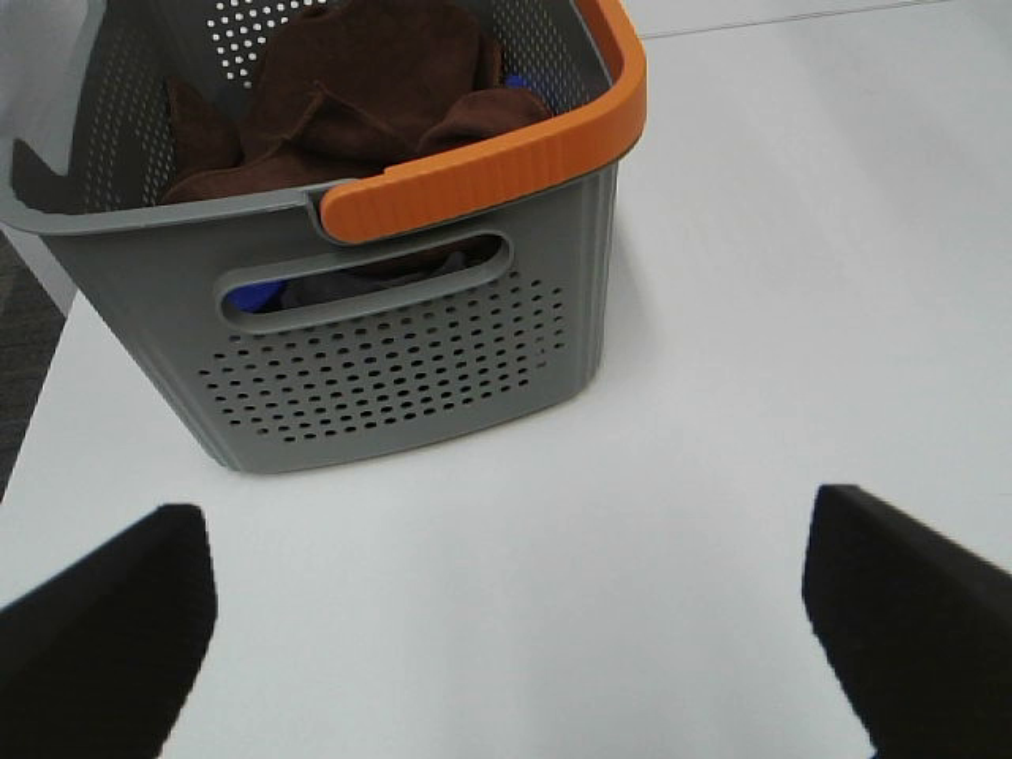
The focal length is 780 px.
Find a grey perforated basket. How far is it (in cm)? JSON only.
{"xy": [472, 348], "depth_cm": 37.6}
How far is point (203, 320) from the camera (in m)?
0.322
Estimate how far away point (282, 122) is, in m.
0.534
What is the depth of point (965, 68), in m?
0.636
